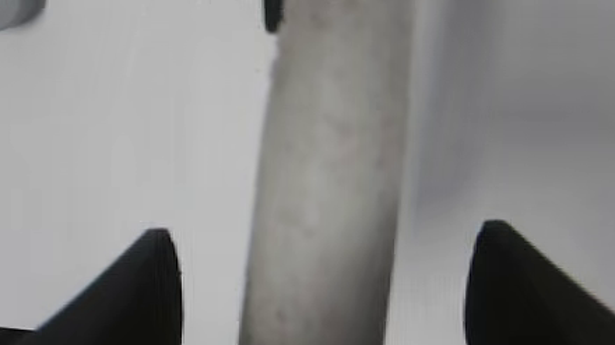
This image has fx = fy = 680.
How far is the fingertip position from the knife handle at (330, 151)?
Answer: About 5.1 centimetres
